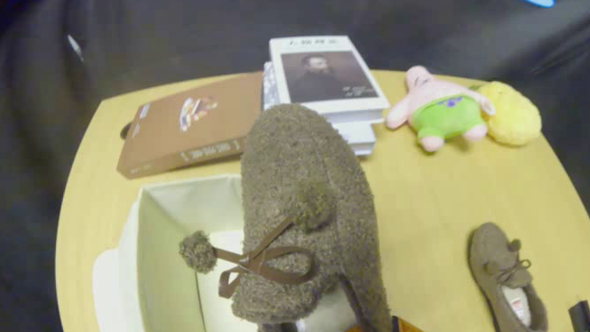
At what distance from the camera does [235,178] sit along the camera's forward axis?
0.29 m

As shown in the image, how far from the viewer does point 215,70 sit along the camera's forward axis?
0.81 metres

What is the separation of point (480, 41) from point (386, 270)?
82.9 centimetres

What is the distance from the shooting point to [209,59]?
773mm

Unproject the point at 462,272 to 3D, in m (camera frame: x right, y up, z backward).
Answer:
(0.248, -0.183, -0.359)

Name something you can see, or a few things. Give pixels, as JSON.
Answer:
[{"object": "fuzzy brown slipper", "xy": [311, 219]}]

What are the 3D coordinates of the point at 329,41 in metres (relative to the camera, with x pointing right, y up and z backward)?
(0.052, 0.317, -0.591)

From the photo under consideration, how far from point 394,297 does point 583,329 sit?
39.0cm

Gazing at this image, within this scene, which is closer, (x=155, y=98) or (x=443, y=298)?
(x=443, y=298)

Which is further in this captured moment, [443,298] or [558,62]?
[558,62]

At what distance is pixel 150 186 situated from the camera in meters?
0.28

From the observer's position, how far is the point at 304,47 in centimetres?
56.4

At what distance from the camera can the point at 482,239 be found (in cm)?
34.5

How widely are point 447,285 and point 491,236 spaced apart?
0.11 metres

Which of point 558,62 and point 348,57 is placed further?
point 558,62

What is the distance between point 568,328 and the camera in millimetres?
255

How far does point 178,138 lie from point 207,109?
7.8cm

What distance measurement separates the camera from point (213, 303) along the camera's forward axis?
335mm
